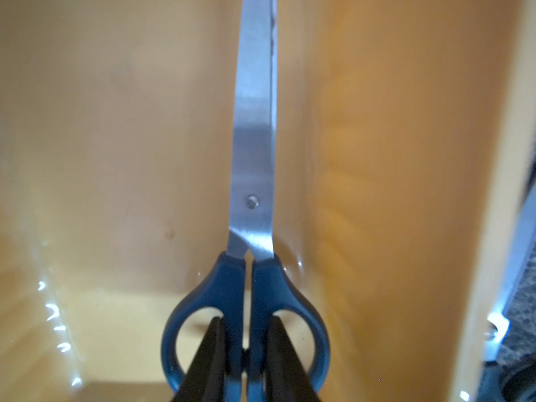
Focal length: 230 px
The gap from the gripper tips to the scissors located at (218,292) is around 2.4 cm.
